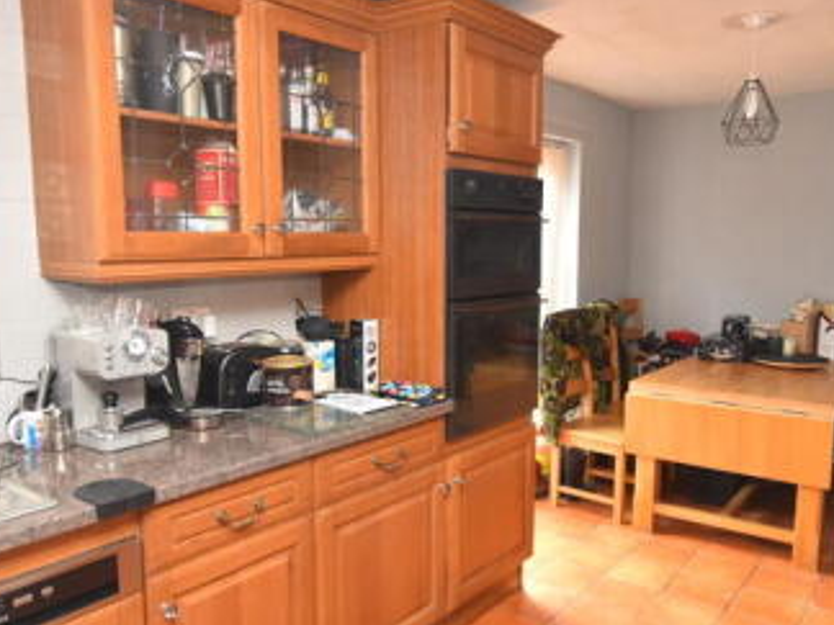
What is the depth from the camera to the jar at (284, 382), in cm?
235.1
